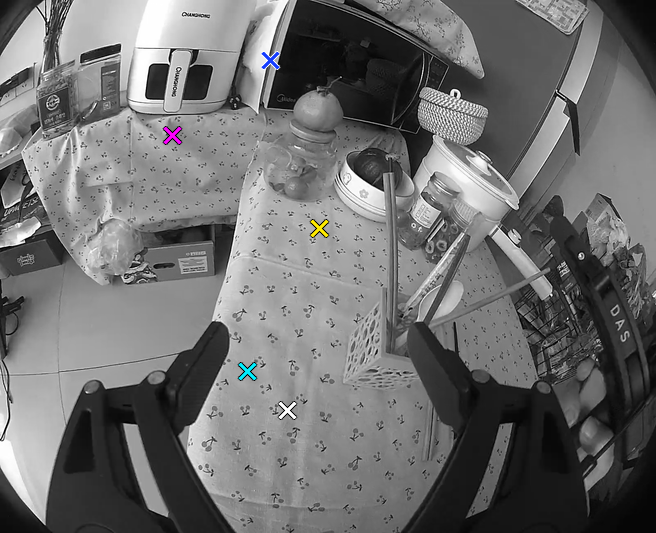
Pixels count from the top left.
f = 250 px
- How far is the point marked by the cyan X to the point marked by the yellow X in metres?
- ~0.255 m
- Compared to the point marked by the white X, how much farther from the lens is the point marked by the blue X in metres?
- ~0.124 m
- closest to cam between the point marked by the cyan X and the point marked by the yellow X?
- the point marked by the cyan X
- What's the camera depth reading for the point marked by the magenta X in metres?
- ~0.393 m
